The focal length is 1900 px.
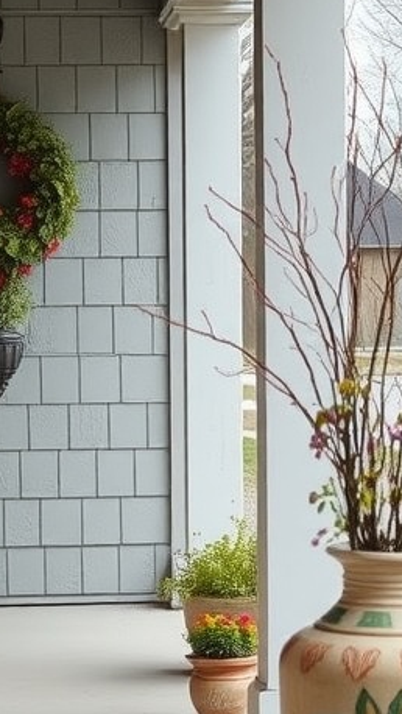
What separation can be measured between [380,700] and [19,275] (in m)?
5.76

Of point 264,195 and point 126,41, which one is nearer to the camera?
point 264,195

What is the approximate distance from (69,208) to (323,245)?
123 inches

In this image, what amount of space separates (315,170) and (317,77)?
10.6 inches

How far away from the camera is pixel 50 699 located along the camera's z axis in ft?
21.2

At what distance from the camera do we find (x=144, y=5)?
8.74 m

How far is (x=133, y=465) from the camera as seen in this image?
8.74 metres

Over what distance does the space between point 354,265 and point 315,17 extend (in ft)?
7.31

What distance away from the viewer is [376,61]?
745 centimetres

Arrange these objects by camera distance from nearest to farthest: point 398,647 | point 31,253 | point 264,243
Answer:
point 398,647
point 264,243
point 31,253

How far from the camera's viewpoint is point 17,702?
6.41 m

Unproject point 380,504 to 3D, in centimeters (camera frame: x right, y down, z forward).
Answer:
(30, 24, 316)

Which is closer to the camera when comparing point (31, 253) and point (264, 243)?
point (264, 243)

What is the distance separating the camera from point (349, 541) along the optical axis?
10.4ft

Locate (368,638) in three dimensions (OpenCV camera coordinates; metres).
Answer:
(0.26, 0.44, 2.98)

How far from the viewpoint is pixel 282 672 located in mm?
3094

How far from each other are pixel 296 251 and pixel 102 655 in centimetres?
242

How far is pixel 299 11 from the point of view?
5.58 metres

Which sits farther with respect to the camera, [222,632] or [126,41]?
[126,41]

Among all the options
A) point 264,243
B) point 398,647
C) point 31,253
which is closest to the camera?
point 398,647

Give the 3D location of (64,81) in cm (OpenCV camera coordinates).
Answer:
(-62, -125, 870)

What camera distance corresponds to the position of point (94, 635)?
783cm

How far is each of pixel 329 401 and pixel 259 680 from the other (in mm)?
852
